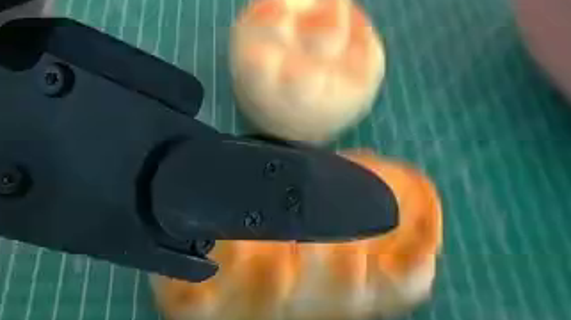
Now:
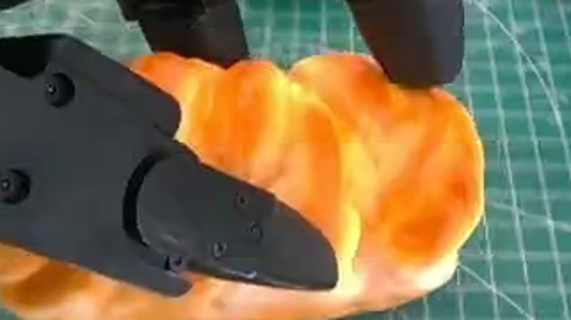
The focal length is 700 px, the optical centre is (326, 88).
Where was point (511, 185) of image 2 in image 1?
[472, 289]
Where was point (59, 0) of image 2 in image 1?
hidden
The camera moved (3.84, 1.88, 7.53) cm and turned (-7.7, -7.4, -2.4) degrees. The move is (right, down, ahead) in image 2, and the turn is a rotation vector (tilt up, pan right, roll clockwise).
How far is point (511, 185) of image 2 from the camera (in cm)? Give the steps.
Match in image 1: (472, 289)
Lens distortion: small
Corrected for the turn = (472, 289) rotated by (7.7, 7.4, 2.4) degrees = (557, 203)
Shift in x = 557 - 511 = 46 px
Pixels from centre = 557 - 326 = 231 px
Depth = (focal length * move right - pixels from centre * move ahead) / shift = (700 * 3.84 - 231 * 7.53) / 46 = (2688 - 1739.43) / 46 = 948.57 / 46 = 20.6 cm
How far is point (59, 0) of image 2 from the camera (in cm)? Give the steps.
Match in image 1: hidden, so can't triangulate
Depth by eye ≈ 24.4 cm
